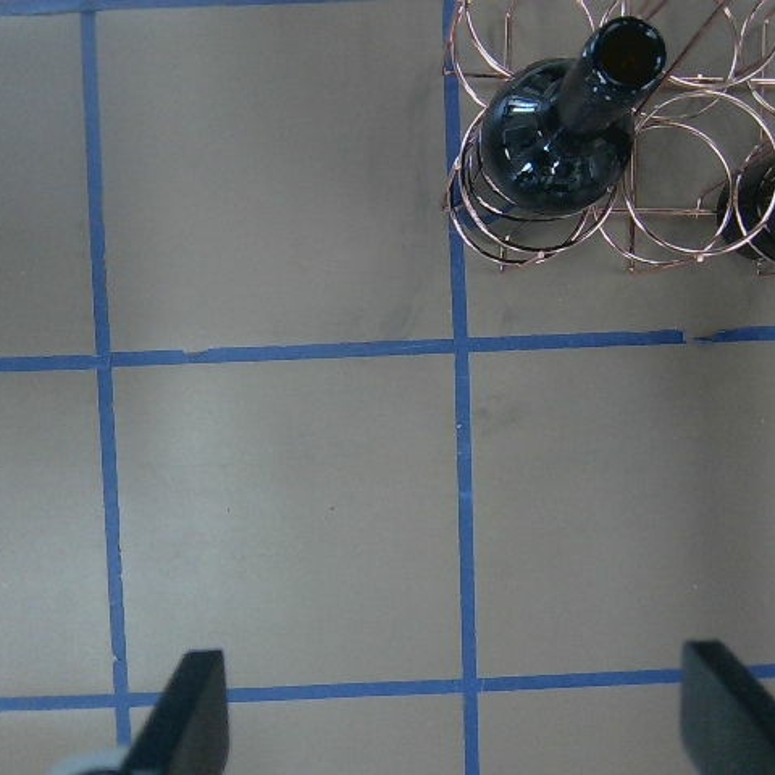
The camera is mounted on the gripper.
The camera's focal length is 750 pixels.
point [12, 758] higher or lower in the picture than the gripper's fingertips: lower
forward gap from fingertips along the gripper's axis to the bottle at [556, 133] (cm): 17.1
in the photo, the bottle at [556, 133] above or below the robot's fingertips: above
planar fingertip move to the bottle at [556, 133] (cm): right 5.7; up 15.2
